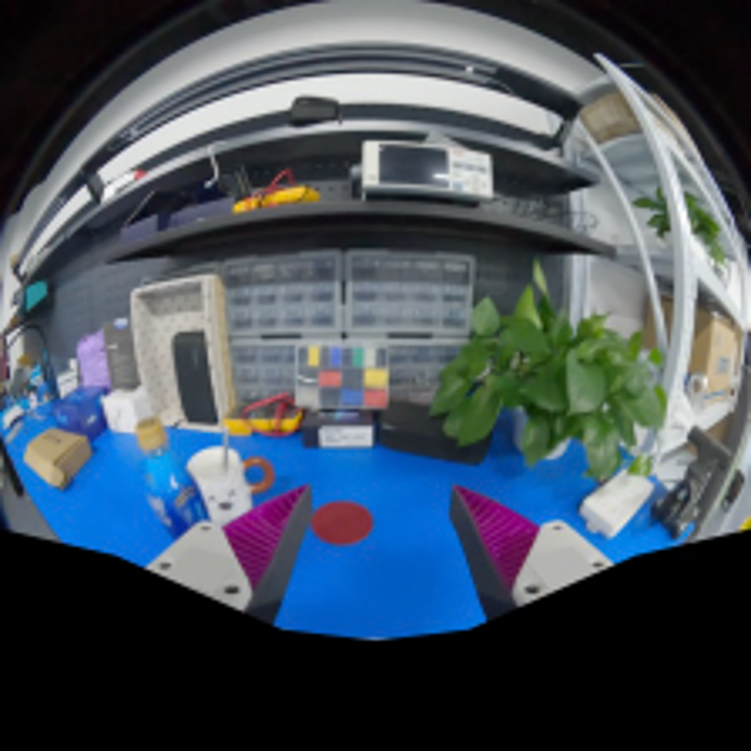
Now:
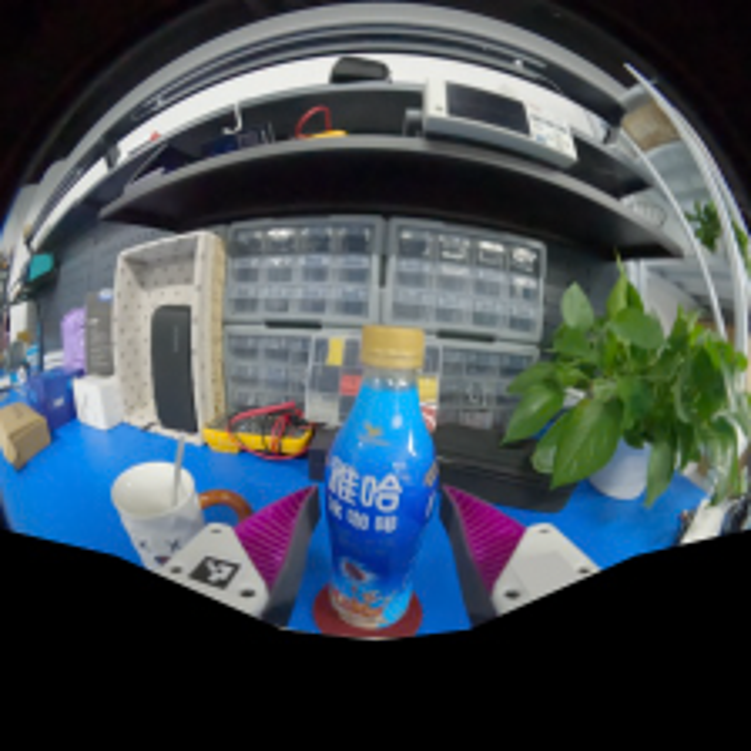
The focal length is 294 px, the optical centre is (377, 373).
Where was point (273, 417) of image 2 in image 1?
[273, 405]
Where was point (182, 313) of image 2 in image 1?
[197, 338]
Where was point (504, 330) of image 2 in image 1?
[439, 328]
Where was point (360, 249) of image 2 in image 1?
[325, 277]
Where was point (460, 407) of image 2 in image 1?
[410, 388]
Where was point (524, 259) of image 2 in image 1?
[455, 272]
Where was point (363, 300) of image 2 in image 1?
[331, 315]
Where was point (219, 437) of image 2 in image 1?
[236, 424]
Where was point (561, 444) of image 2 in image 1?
[464, 417]
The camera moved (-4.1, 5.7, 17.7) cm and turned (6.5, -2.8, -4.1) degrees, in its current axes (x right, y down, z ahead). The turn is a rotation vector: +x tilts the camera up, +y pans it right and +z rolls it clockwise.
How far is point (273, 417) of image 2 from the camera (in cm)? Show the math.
Same point in image 1: (273, 405)
Lens distortion: small
Corrected for the turn = (273, 405) rotated by (-6.5, 2.8, 4.1) degrees = (284, 431)
Parallax in y = 431 − 417 = 14 px
Pixels from centre = 431 − 373 = 58 px
Depth = (focal length × move down − pixels from centre × move ahead) / parallax = (294 × 5.7 − 58 × 17.7) / 14 = (1675.8 − 1026.6) / 14 = 649.2 / 14 = 46.4 cm
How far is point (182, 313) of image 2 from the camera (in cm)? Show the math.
Same point in image 1: (197, 338)
Lens distortion: too large to triangulate
Estimated depth ≈ 37.8 cm
